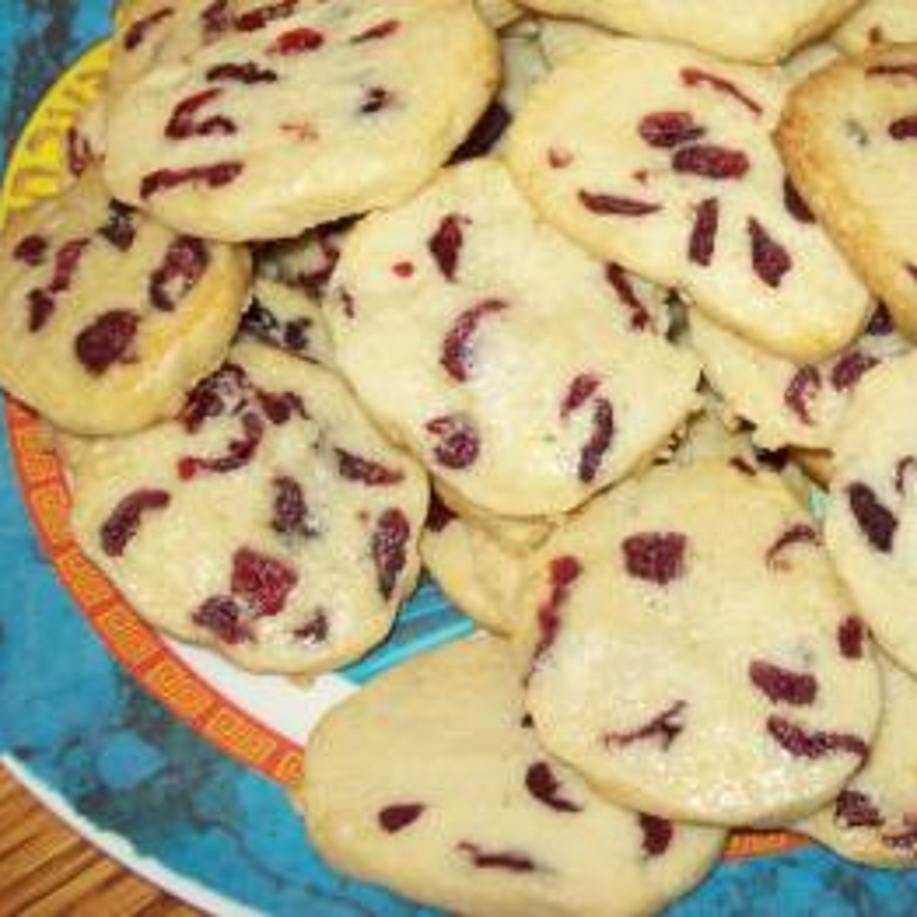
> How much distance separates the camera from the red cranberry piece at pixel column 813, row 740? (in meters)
0.380 meters.
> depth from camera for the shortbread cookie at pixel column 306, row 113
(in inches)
About 15.8 inches.
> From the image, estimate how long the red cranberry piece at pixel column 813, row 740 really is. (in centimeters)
It's 1.6 centimeters long.
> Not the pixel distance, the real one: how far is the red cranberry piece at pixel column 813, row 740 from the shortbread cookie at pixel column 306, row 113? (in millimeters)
Straight line: 127 millimeters.
